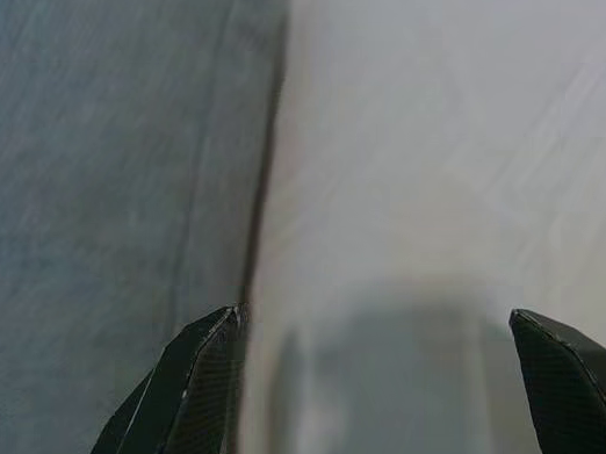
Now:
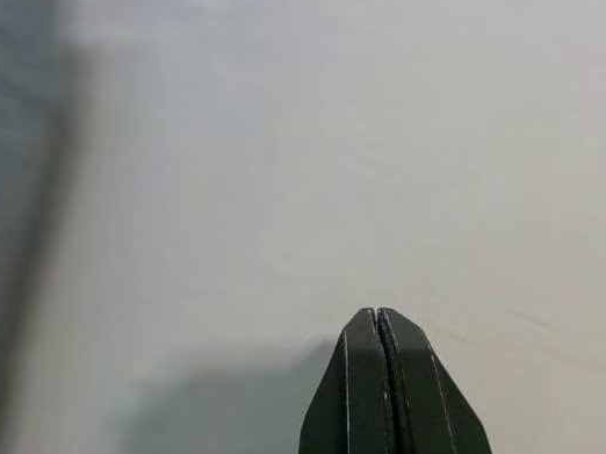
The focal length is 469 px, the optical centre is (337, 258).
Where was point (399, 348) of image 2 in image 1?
on the gripper
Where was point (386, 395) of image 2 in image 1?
on the gripper
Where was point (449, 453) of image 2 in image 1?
on the gripper
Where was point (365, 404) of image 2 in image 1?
on the gripper
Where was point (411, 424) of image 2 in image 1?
on the gripper
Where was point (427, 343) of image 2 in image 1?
on the gripper
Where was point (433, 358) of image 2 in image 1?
on the gripper
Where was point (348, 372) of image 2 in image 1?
on the gripper
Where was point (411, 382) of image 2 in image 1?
on the gripper
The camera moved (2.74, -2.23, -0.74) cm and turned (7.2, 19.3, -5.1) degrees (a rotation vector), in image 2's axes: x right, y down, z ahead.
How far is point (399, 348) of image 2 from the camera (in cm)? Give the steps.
Same point in image 1: it moves with the camera, so can't triangulate
Estimated depth ~ 8.3 cm
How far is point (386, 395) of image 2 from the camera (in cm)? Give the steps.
Same point in image 1: it moves with the camera, so can't triangulate
Estimated depth ~ 7.5 cm
